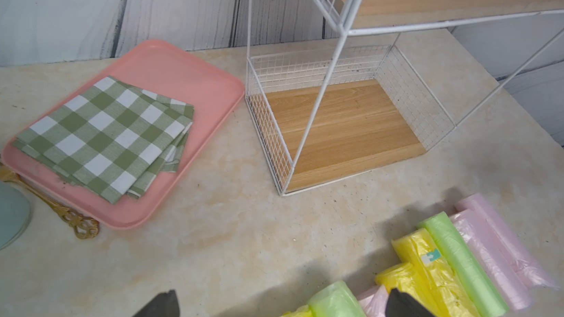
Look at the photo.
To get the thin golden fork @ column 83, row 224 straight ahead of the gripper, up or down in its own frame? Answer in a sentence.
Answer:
For pointing at the thin golden fork @ column 83, row 224, the required vertical shift in the tool frame is down.
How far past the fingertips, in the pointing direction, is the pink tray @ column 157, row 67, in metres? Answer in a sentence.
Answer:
Along the tool axis, the pink tray @ column 157, row 67 sits beyond the tool tip by 0.39 metres.
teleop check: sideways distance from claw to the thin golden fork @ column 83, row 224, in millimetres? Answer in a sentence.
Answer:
The lateral shift required before the jaws line up with the thin golden fork @ column 83, row 224 is 237 millimetres to the left.
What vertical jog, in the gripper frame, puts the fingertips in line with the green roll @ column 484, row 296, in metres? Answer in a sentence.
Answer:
The up/down move of the end effector in its own frame that lines it up with the green roll @ column 484, row 296 is 0.17 metres down.
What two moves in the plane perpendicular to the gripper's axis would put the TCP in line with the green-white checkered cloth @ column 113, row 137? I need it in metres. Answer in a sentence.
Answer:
To line the gripper up with the green-white checkered cloth @ column 113, row 137 in its own frame, it should move 0.23 metres to the left and 0.02 metres down.
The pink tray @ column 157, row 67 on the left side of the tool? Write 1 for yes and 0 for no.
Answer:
1
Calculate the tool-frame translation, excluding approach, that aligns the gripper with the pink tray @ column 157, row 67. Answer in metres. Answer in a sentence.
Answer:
The alignment correction needed for the pink tray @ column 157, row 67 in the end effector's frame is 0.22 metres to the left and 0.05 metres up.
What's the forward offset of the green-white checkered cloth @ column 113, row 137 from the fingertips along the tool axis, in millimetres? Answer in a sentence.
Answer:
The gripper's remaining advance to be level with the green-white checkered cloth @ column 113, row 137 is 250 millimetres.
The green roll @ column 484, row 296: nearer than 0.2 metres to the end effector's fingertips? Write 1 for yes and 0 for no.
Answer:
0
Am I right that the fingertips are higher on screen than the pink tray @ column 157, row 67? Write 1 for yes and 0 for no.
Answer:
0.
